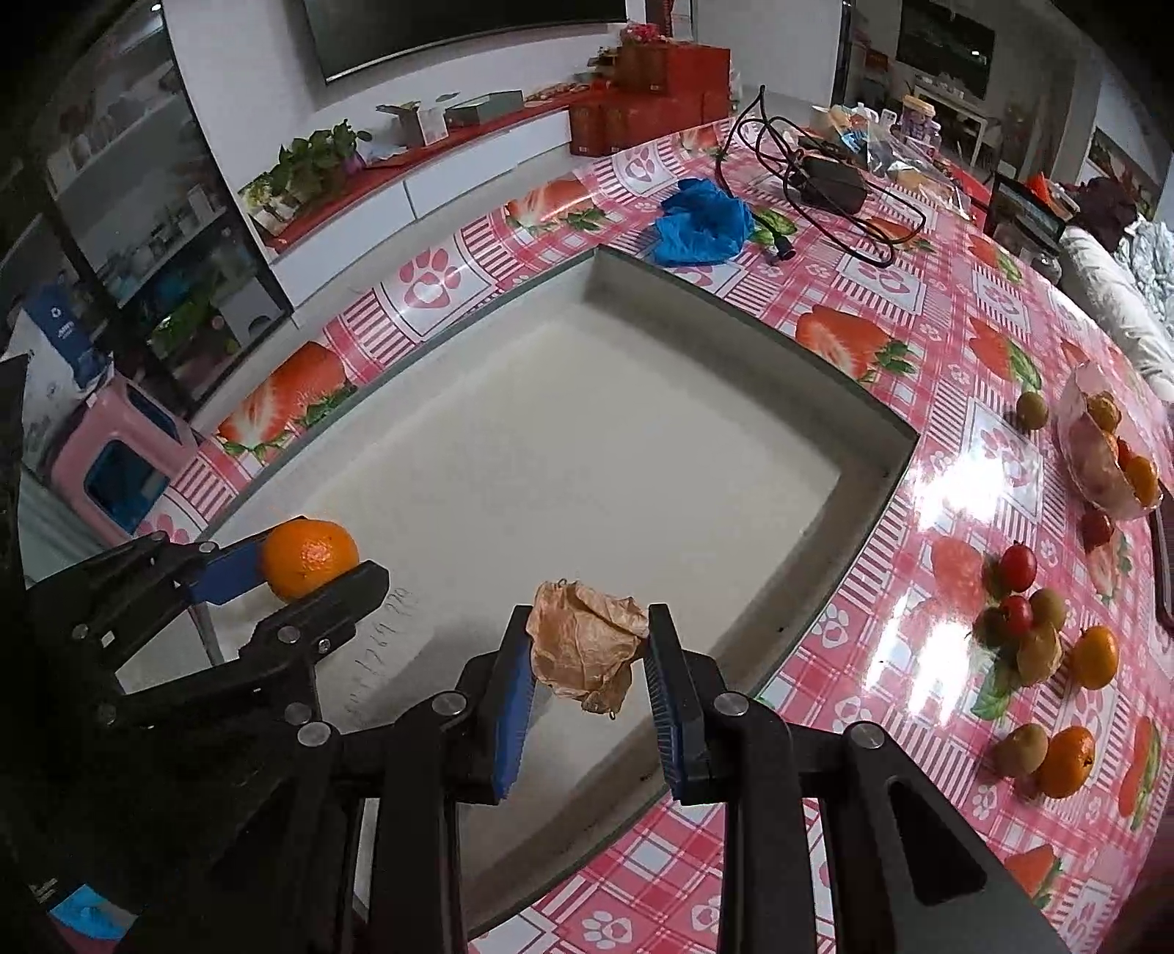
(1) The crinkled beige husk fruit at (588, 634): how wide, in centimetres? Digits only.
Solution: 2.6
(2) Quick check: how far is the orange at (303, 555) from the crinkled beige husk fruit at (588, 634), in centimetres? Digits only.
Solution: 9.3
